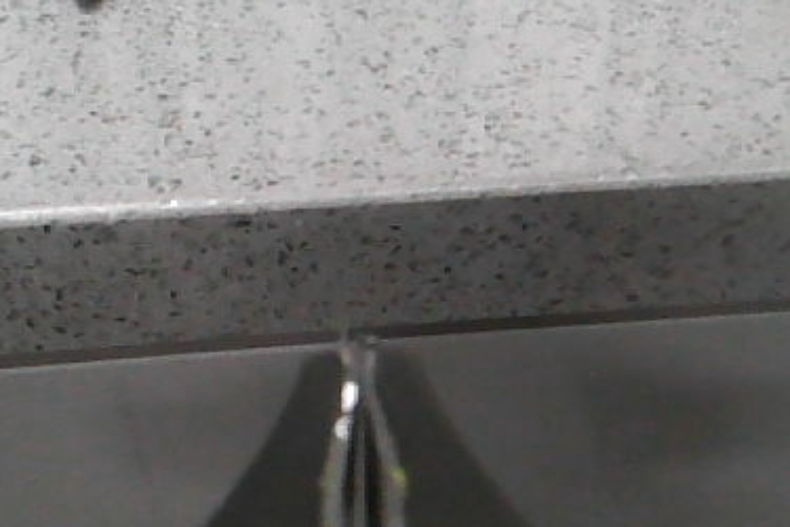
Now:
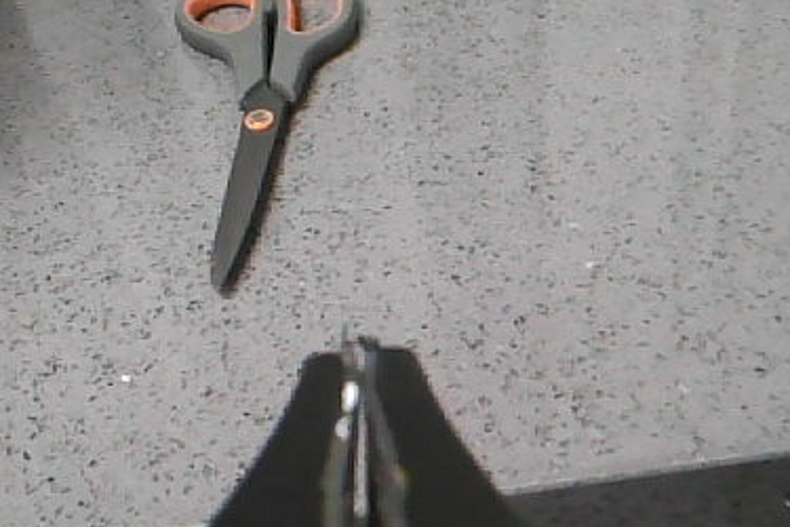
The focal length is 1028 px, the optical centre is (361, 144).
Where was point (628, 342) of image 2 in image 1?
[555, 74]
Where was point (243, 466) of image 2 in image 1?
[80, 158]
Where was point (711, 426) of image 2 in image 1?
[645, 148]
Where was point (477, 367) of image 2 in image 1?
[377, 87]
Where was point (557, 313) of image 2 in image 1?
[475, 47]
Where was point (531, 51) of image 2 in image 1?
out of view
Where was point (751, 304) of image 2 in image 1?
[696, 50]
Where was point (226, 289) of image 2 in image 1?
[86, 6]
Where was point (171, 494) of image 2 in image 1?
out of view
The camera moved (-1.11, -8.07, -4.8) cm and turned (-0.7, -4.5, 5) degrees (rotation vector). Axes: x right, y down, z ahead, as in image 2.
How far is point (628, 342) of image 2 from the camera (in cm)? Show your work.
In image 1: (555, 74)
Lens distortion: small
Without the rotation = (555, 74) rotated by (0.7, 4.5, -5) degrees = (633, 39)
Disparity in y = 39 - 342 = -303 px
Pixels from centre = 39 - 144 = -105 px
Depth = (focal length * move down - pixels from centre * move ahead) / disparity = (1028 * (-8.07) - (-105) * (-4.8)) / (-303) = (-8295.96 - 504) / (-303) = -8799.96 / (-303) = 29.0 cm
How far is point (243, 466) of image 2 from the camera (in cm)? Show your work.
In image 1: (80, 158)
Lens distortion: small
Without the rotation = (80, 158) rotated by (0.7, 4.5, -5) degrees = (167, 166)
Disparity in y = 166 - 466 = -300 px
Pixels from centre = 166 - 144 = 22 px
Depth = (focal length * move down - pixels from centre * move ahead) / disparity = (1028 * (-8.07) - 22 * (-4.8)) / (-300) = (-8295.96 - (-105.6)) / (-300) = -8190.36 / (-300) = 27.3 cm
